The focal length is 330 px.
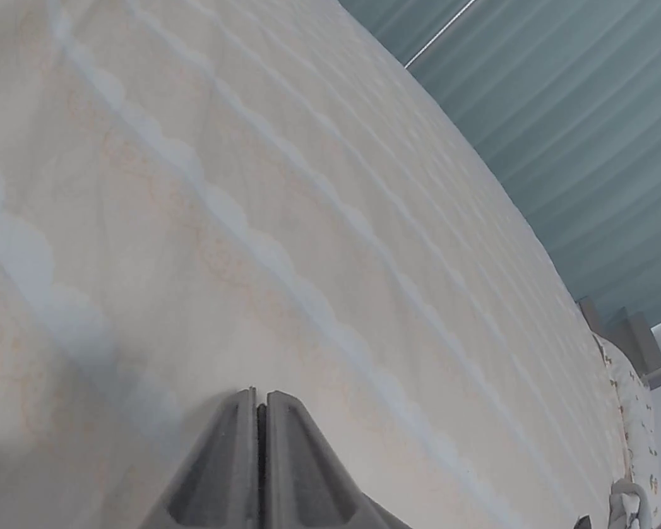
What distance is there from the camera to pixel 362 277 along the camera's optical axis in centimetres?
18.4

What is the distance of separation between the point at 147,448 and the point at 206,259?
0.068m

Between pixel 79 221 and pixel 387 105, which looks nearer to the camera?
pixel 79 221

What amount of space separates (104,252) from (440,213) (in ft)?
1.054

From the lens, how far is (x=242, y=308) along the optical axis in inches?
4.68

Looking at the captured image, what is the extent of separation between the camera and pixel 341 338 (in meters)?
0.150

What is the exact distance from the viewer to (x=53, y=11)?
0.103m

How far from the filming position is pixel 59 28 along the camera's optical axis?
10.4cm

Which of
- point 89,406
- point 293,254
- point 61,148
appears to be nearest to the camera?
point 89,406

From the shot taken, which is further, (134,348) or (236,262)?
(236,262)

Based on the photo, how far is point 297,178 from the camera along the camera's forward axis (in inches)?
7.27

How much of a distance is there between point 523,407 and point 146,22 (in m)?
0.435

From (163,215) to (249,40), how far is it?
0.225 m

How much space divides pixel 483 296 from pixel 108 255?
326 mm

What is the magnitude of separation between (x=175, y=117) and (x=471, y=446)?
0.829 ft

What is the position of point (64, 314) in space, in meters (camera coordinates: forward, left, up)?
(0.073, 0.073, -0.016)

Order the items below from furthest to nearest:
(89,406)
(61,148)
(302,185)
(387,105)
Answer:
(387,105)
(302,185)
(61,148)
(89,406)

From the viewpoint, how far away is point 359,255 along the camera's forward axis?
0.628 ft

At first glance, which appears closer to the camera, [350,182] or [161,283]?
[161,283]

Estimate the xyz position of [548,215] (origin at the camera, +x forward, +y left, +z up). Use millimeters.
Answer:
(1289, -927, 183)

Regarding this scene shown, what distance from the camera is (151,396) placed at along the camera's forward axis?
8.2 cm

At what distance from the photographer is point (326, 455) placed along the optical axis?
71 mm

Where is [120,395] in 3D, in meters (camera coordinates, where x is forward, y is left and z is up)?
(0.076, 0.056, -0.038)
